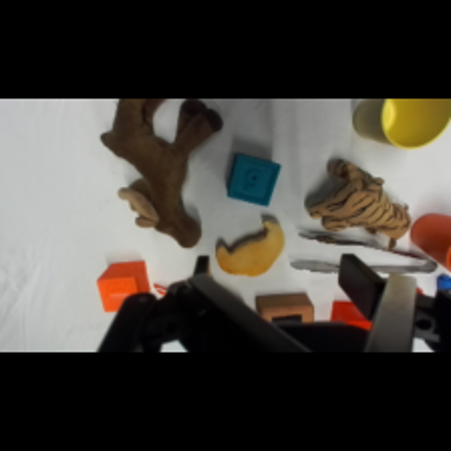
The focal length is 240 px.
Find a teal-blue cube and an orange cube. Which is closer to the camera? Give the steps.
Teal-blue cube: at (252, 180), depth ≈ 31.5 cm
Orange cube: at (119, 282), depth ≈ 35.2 cm
Compare the depths: 31.5 < 35.2
Answer: teal-blue cube
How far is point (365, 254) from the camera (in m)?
0.40
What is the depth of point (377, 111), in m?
0.28
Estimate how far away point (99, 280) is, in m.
0.35
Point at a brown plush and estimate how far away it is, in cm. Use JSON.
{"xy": [363, 202], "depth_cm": 30.4}
